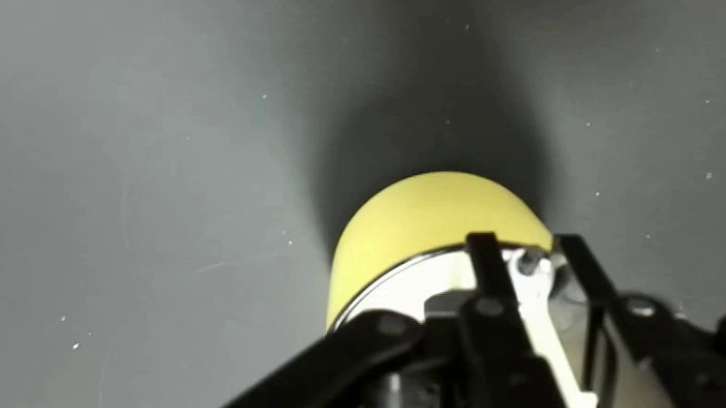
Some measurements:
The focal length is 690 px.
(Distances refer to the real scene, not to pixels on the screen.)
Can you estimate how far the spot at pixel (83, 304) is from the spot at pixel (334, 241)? 0.103 metres
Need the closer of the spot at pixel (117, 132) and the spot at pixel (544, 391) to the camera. the spot at pixel (544, 391)
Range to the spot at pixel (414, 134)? 0.261 metres
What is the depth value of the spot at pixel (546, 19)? 0.247 metres
